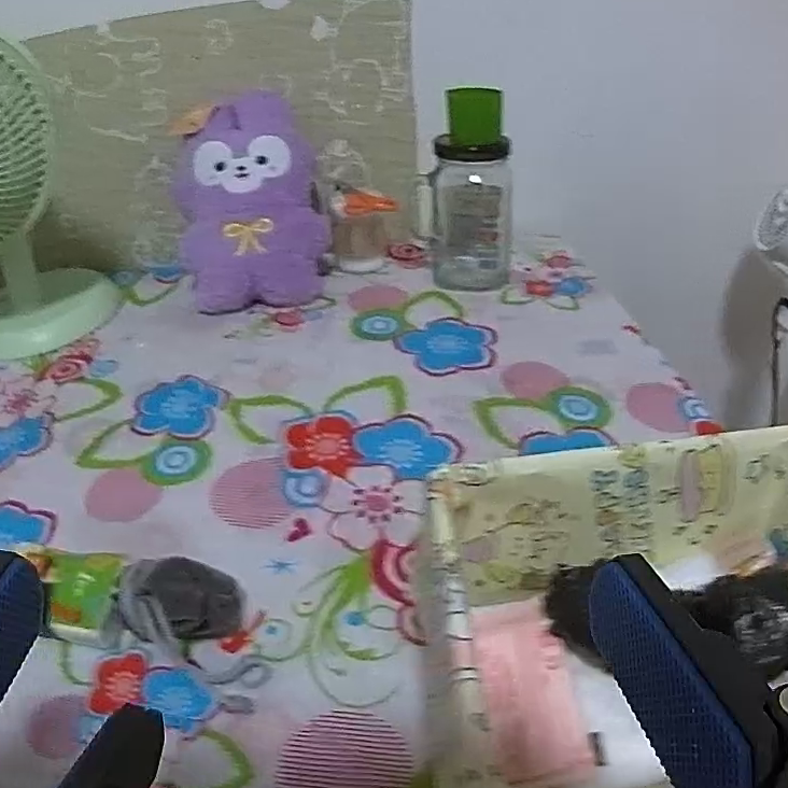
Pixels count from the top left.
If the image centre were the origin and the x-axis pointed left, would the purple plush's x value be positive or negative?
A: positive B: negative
A
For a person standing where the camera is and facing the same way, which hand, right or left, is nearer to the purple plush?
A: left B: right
A
